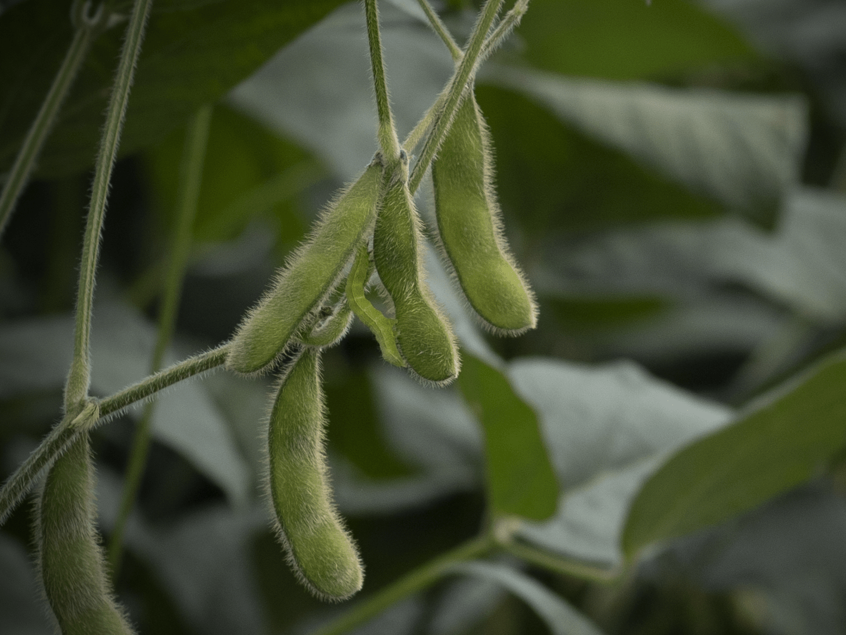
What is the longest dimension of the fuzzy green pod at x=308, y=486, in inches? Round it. 2in.
